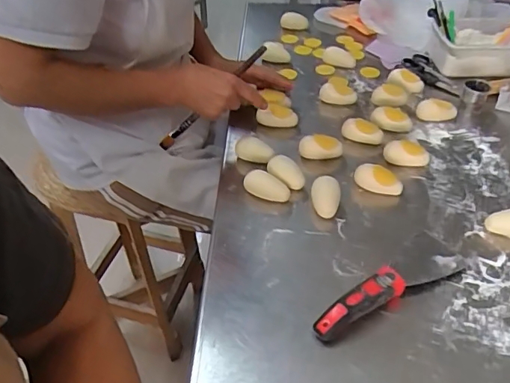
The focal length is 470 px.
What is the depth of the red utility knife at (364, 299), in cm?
56.7
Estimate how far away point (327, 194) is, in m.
0.663
